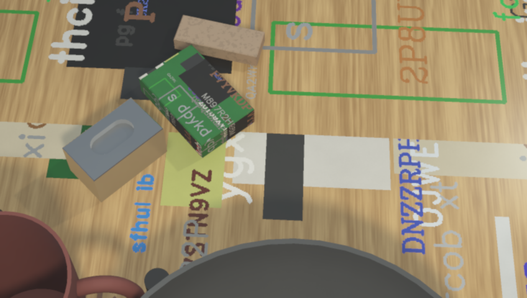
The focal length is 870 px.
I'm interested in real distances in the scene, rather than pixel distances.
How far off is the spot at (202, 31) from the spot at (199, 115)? approximately 81mm
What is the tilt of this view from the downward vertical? approximately 30°
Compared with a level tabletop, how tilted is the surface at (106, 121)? approximately 1°
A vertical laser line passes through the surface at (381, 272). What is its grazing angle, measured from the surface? approximately 6°
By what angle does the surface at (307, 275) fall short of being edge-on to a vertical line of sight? approximately 24°
